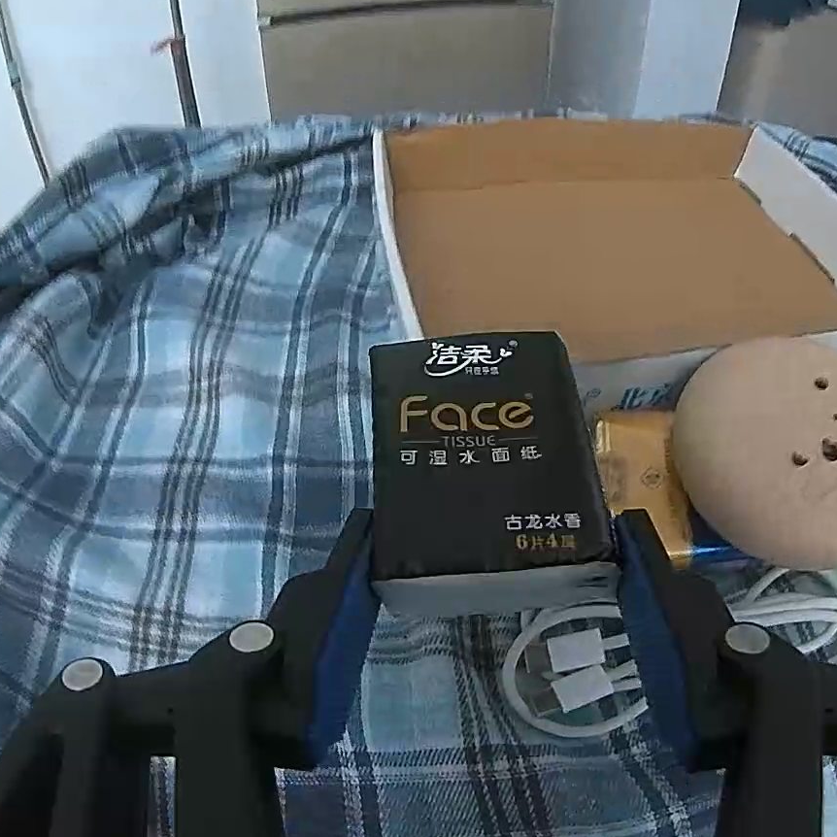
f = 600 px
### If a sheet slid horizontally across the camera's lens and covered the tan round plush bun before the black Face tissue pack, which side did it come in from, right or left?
right

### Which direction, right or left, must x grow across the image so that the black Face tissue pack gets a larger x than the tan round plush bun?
left

